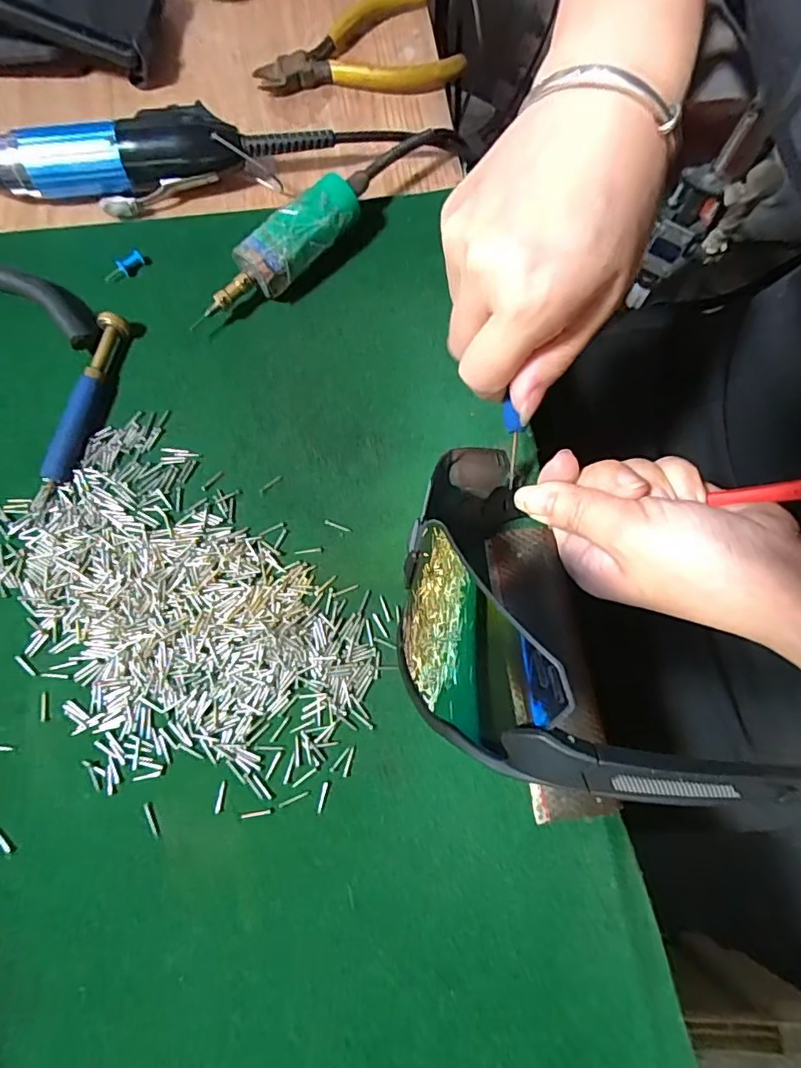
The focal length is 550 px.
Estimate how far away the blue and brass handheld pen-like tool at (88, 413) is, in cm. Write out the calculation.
Opposite edges: (115, 314), (40, 511)
Physical size across the view ~ 10.0 cm
Size in the image = sqrt((115 - 40)**2 + (511 - 314)**2) = 211 px
Distance from the camera = focal length * physical size / size in the image = 550 * 10.0 / 211 = 26.1 cm
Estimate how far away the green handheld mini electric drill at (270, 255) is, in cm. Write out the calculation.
Opposite edges: (200, 320), (346, 179)
Physical size across the view ~ 10.1 cm
Size in the image = sqrt((346 - 200)**2 + (320 - 179)**2) = 203 px
Distance from the camera = focal length * physical size / size in the image = 550 * 10.1 / 203 = 27.4 cm
